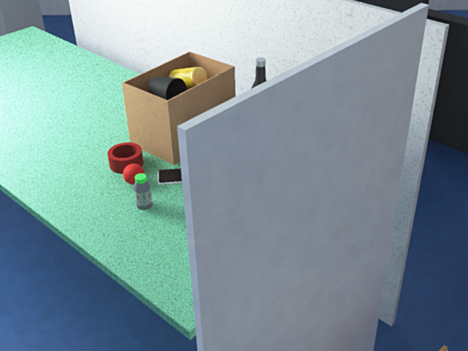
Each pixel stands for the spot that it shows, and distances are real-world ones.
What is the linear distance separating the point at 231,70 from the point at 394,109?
59.8 centimetres

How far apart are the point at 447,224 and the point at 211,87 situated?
1525 mm

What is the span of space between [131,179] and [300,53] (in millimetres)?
748

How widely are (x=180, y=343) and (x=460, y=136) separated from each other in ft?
6.40

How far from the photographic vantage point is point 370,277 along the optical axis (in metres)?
1.84

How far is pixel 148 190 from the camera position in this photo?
5.427 feet

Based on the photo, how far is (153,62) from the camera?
8.854ft

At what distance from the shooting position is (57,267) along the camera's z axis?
8.737 ft

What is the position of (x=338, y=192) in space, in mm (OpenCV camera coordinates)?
(255, 42, 1469)

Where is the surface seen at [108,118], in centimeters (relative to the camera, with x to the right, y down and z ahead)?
(-43.9, -20.1, 212.0)

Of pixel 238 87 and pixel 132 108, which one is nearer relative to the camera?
pixel 132 108

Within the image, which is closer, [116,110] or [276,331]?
[276,331]

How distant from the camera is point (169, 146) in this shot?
1835 millimetres

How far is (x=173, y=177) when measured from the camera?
179.5cm

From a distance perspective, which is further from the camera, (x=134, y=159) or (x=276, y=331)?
(x=134, y=159)

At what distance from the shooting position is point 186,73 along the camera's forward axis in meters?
1.90

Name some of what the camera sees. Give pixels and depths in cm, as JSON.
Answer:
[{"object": "bottle", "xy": [142, 192], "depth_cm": 164.8}]

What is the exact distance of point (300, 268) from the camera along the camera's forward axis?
4.840ft
